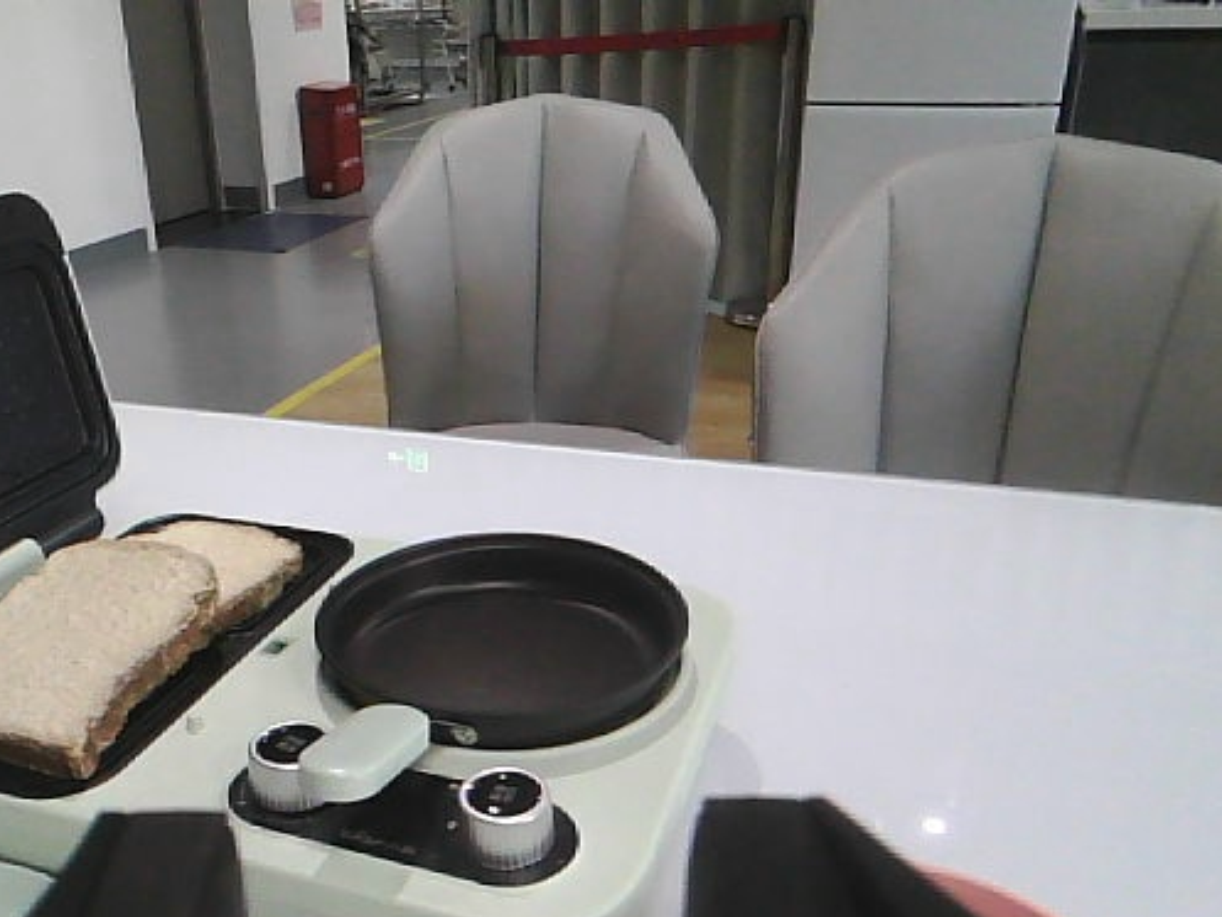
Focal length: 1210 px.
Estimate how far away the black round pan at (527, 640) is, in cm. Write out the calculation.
True span ≈ 15.7 cm
Opposite edges: (318, 641), (684, 641)
Apparent span = 684 - 318 = 366 px
Depth = focal length × true span / apparent span = 1210 × 15.7 / 366 = 51.9 cm
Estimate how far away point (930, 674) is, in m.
0.621
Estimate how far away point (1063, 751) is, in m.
0.561
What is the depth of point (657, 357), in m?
1.717
